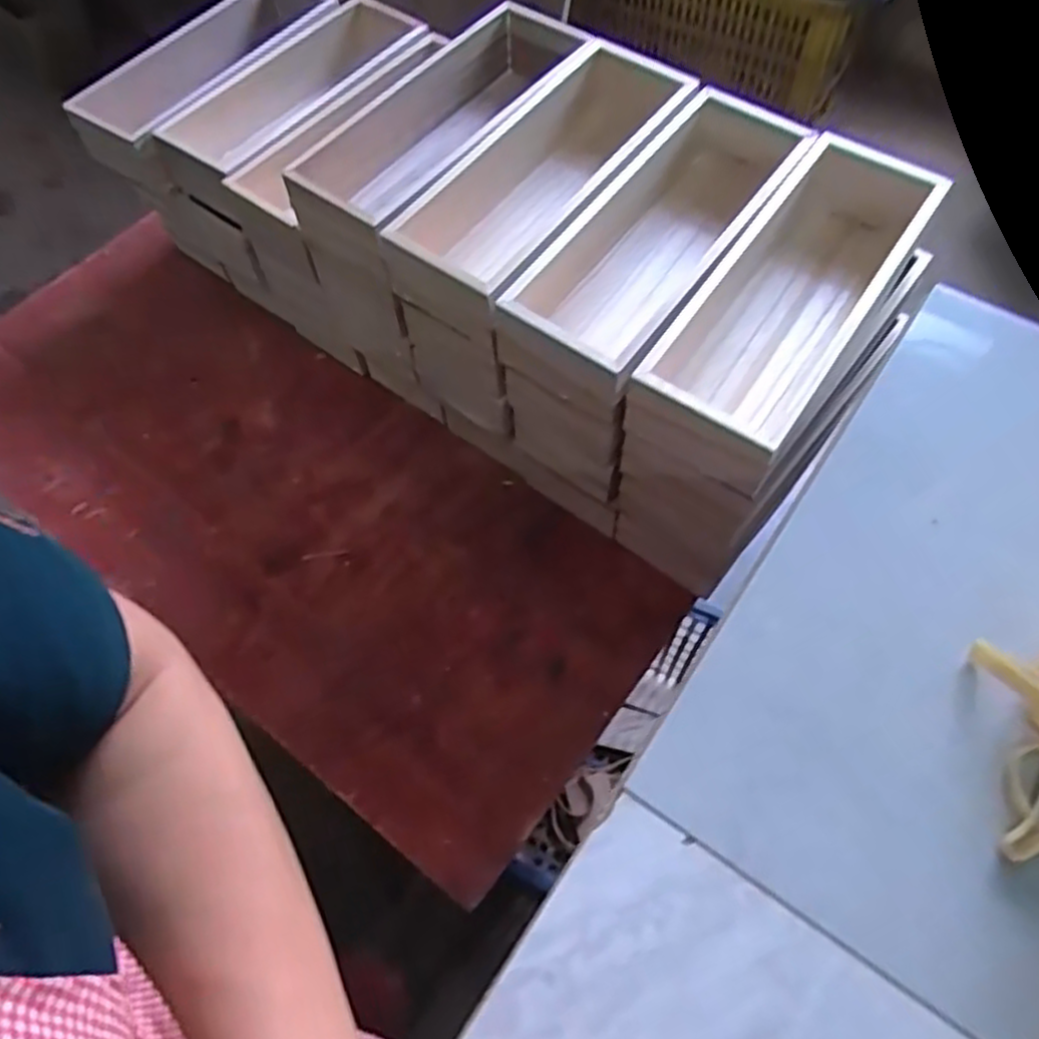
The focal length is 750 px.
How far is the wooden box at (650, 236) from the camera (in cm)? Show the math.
Edges: (735, 104), (516, 367)
Actual size ≈ 26.3 cm
Apparent size = sqrt((735 - 516)^2 + (367 - 104)^2) = 342 px
Depth = focal length * actual size / apparent size = 750 * 26.3 / 342 = 57.7 cm
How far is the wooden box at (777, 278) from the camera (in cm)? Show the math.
Edges: (878, 152), (703, 414)
Actual size ≈ 22.4 cm
Apparent size = sqrt((878 - 703)^2 + (414 - 152)^2) = 315 px
Depth = focal length * actual size / apparent size = 750 * 22.4 / 315 = 53.3 cm
